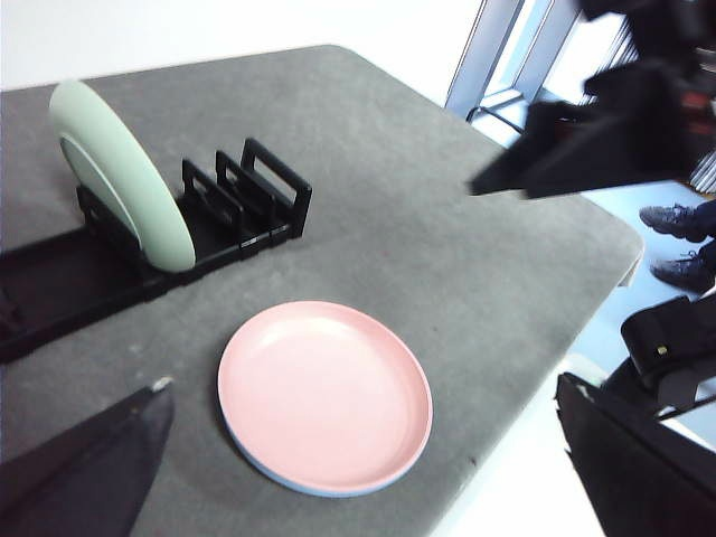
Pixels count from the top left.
Give the depth of the point at x=678, y=214 relative to the camera. Answer in cm.
Answer: 230.5 centimeters
is the camera less than 53 centimeters away from the point at x=685, y=106
Answer: Yes
Give me the range from the camera to the point at x=124, y=69. Answer in cm.
Answer: 83.6 centimeters
Estimate how far from the lens the point at x=40, y=227 is. Answer in cm.
Answer: 55.6 centimeters
How much further away from here is the point at x=241, y=379 than the point at x=600, y=105 in cm?
Answer: 20.3 centimeters
What's the straight distance from the point at x=40, y=227 over to the point at x=600, y=105 in cm?
Answer: 55.8 centimeters
Depth of the point at x=220, y=87 from the viewer in cm?
Answer: 88.2 centimeters
what's the real distance the point at x=124, y=69 to the point at x=685, y=106
Answer in cm.
Answer: 84.3 centimeters
